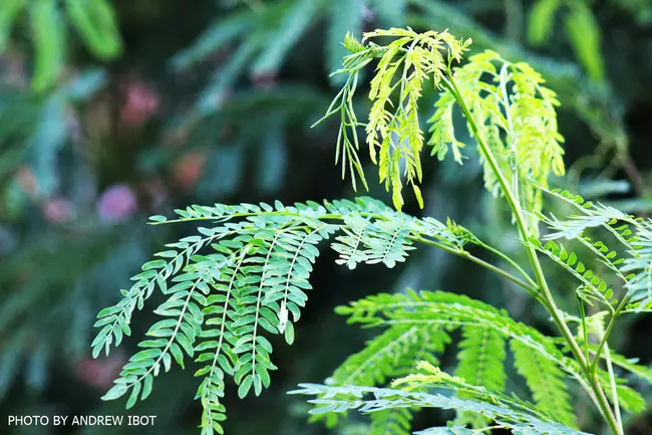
**What distance is the drooping frond at pixel (259, 294) from the camera at (inches)?**
22.1 in

**What's the depth of the curved frond at pixel (545, 383) in this frame (inches)?**
27.3 in

**In this image, is the green stem at pixel (481, 263) over 9 in away from the camera? Write 1 for yes and 0 for no.**
1

**Determine whether the surface at (543, 143) is positioned at a distance of less than 10 in from the camera. Write 1 for yes and 0 for no.**
0

**Find the depth of the surface at (525, 149). Measure in inches.**
25.4 in

**For this image, determine the depth of the surface at (400, 236). Measure in inches.**
23.0 in

**what depth is the surface at (468, 360) at
Measure in inches.**
27.3 in

